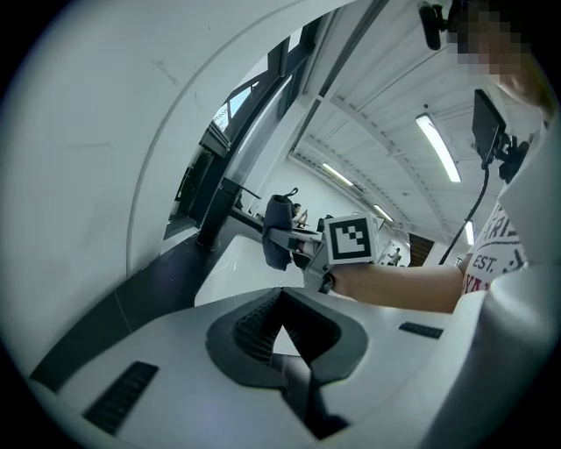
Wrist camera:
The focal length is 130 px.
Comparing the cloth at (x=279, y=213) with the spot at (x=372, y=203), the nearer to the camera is the cloth at (x=279, y=213).
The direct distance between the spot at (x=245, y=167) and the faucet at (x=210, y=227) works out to 174 cm.
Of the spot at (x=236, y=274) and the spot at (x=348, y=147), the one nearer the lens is the spot at (x=236, y=274).
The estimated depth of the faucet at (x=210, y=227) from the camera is 30 cm.
